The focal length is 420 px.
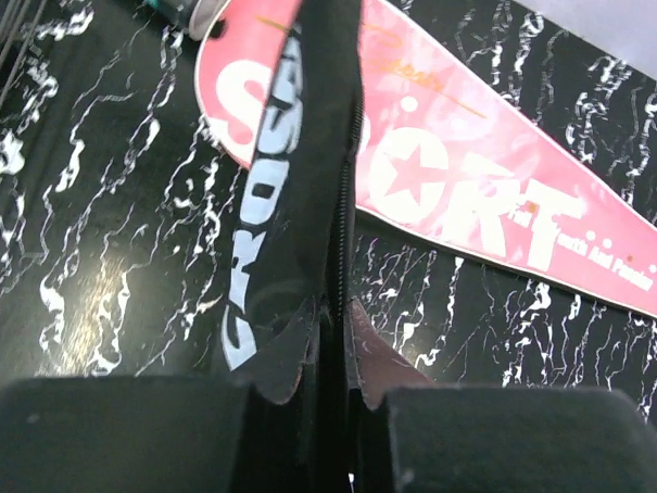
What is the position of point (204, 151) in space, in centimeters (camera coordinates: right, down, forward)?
(-12.9, -9.9, 44.6)

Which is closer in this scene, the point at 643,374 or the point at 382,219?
the point at 382,219

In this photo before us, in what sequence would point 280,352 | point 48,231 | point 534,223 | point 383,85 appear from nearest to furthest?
point 280,352 → point 48,231 → point 383,85 → point 534,223

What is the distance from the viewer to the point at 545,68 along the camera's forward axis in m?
0.552

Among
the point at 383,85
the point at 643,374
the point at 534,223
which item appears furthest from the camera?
the point at 643,374

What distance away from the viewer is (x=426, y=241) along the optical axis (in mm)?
497

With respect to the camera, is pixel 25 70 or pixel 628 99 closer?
pixel 25 70

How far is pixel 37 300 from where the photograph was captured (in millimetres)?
402

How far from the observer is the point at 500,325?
51.4 cm

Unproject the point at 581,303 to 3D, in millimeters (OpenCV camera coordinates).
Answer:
(332, 75, 544)

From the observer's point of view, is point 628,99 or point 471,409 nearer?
point 471,409

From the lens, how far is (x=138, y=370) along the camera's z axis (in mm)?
419

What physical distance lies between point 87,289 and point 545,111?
57.9cm

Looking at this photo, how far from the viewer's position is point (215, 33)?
1.400 ft

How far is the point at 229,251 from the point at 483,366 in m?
0.329

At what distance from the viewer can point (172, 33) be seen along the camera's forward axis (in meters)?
0.445

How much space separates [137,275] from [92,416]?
428mm

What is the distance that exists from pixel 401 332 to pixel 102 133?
14.92 inches

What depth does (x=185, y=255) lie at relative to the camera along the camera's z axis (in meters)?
0.435

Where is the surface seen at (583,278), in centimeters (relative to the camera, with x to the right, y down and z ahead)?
(31.4, 3.9, 51.1)

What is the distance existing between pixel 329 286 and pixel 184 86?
0.396 m

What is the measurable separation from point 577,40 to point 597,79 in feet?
0.197

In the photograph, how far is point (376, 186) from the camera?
461 millimetres
